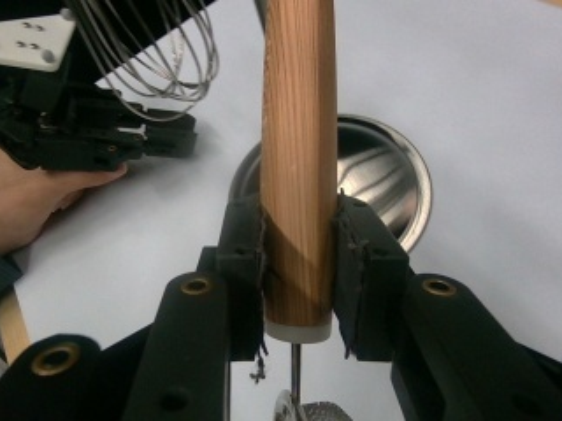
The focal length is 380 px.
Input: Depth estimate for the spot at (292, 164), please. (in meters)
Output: 0.094m
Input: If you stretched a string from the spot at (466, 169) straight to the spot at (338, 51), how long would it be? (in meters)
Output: 0.166m
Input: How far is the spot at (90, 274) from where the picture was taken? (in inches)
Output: 11.7in
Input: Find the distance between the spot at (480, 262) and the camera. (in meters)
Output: 0.241m
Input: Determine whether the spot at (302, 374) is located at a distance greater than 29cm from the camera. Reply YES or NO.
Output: NO
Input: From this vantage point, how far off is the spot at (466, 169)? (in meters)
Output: 0.274m
